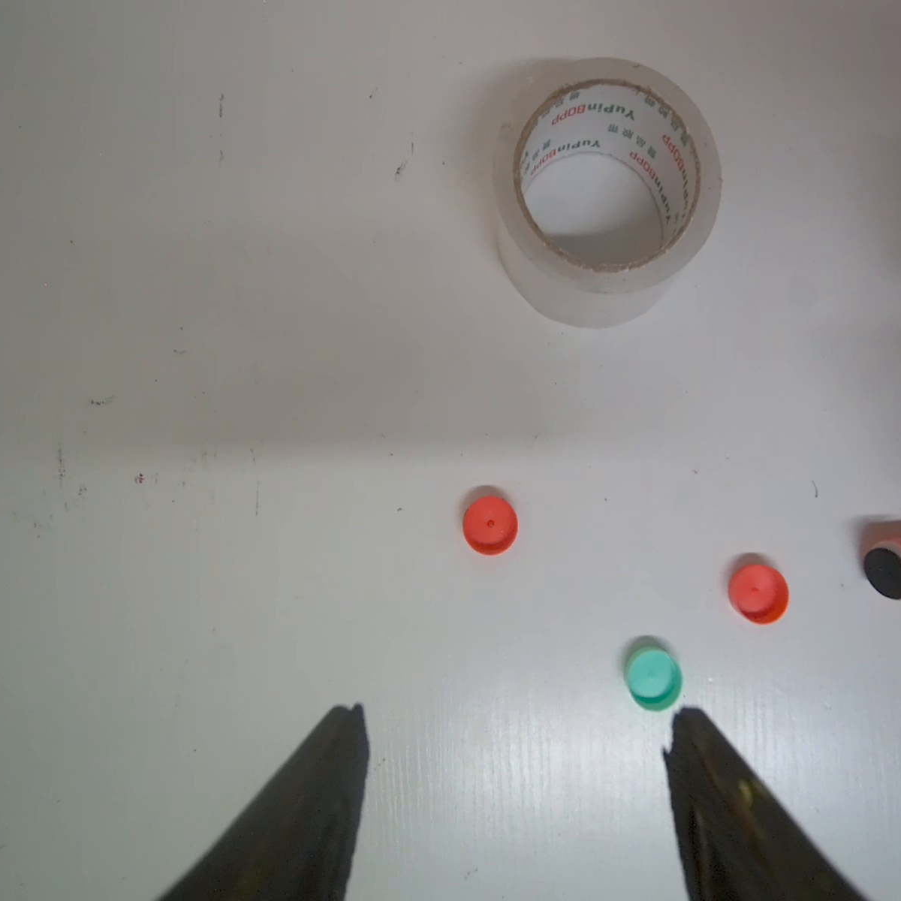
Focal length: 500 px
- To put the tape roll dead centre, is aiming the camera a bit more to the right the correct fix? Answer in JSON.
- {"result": "yes"}
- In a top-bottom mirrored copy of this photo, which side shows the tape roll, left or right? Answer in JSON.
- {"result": "right"}
